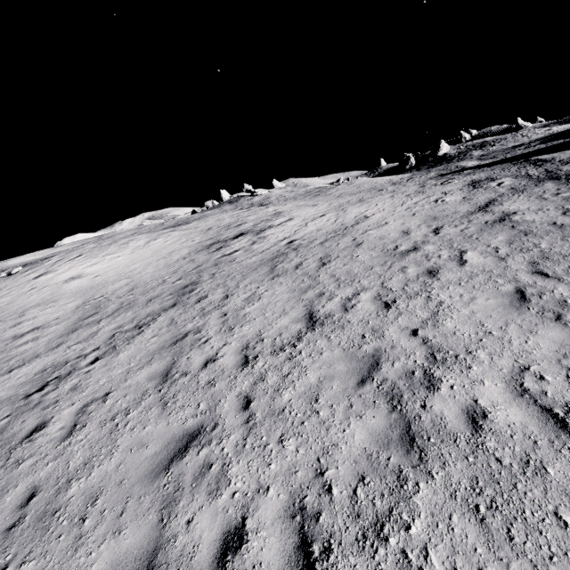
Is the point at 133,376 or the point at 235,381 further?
the point at 133,376

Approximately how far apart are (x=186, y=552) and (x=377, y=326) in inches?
220

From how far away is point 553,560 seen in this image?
3037 mm

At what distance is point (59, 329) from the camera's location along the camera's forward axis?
11.3m

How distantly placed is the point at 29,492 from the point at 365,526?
599 cm

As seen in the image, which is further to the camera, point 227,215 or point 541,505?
point 227,215

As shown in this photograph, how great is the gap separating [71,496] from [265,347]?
4559 millimetres

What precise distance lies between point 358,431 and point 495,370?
283 centimetres

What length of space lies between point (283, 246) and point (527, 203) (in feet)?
36.4

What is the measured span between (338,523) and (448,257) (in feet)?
28.0

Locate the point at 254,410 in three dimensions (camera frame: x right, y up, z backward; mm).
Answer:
(-618, -2518, -5734)

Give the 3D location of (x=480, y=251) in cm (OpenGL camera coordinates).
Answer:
(648, 111, -945)

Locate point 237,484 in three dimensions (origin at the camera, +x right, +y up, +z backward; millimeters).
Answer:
(-754, -3148, -4508)

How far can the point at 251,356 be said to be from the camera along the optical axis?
7277 mm

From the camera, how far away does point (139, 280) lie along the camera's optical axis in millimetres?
14594

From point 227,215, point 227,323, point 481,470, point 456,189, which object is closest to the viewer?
point 481,470

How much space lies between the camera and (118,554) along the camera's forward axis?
401 centimetres

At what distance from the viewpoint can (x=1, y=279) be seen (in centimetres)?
1806

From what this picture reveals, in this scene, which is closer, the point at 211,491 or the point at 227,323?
the point at 211,491

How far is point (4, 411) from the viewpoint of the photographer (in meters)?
7.59

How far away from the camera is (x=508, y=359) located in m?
5.44

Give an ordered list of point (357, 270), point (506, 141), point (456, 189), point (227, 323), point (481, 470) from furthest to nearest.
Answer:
point (506, 141), point (456, 189), point (357, 270), point (227, 323), point (481, 470)

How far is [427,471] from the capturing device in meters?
4.06
